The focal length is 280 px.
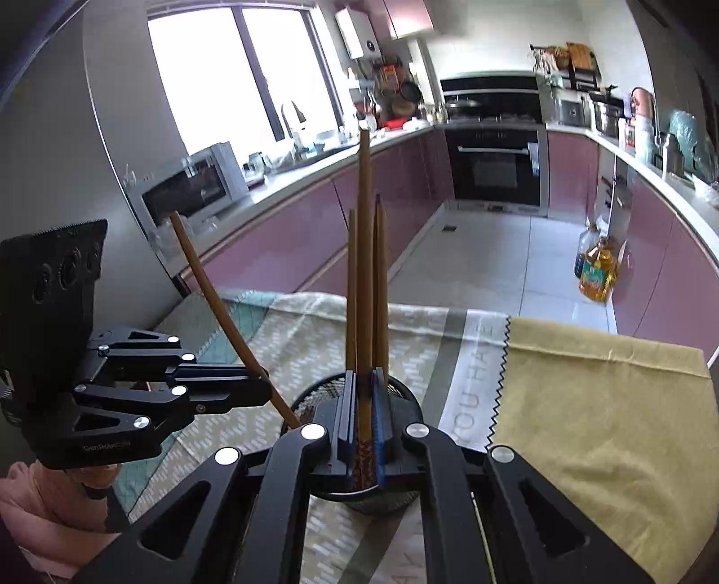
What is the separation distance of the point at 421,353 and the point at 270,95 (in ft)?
6.36

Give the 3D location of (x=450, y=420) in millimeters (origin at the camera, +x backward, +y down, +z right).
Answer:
(-232, 100, 82)

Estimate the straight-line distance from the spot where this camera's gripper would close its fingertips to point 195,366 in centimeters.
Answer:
9.3

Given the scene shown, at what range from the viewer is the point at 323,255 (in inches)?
44.10

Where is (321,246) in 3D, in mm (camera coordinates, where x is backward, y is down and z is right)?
(-1100, -264, -164)

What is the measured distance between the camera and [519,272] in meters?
1.44

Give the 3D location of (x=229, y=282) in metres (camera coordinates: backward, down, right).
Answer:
(-0.774, -0.088, -0.403)

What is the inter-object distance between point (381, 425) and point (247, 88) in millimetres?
1959

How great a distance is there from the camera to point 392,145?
1.42 meters

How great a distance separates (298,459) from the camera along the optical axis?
6.6 centimetres

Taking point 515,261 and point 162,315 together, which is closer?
point 162,315

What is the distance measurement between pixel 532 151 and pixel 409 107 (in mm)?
1254

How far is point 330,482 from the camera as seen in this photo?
0.07 meters

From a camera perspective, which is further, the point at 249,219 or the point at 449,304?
the point at 449,304

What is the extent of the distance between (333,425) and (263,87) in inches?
79.77

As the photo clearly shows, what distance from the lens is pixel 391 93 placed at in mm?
1998

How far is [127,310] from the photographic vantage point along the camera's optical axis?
1.503ft

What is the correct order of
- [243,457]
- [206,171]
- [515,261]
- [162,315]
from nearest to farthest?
[243,457] → [162,315] → [206,171] → [515,261]

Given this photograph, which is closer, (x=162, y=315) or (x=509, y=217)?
(x=162, y=315)

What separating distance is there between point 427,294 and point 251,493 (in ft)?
5.00

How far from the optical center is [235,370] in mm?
139

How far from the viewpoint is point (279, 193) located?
0.86 m

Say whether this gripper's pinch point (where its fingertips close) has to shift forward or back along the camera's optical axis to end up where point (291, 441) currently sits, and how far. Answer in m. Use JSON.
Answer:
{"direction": "back", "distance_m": 0.056}

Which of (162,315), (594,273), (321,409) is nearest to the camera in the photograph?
(321,409)

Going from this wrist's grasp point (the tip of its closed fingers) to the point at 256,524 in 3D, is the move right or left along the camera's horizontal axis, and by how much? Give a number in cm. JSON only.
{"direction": "left", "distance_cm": 2.4}

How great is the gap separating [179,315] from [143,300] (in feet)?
0.38

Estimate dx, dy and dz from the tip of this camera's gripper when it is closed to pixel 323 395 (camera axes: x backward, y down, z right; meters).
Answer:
(-0.054, 0.022, -0.027)
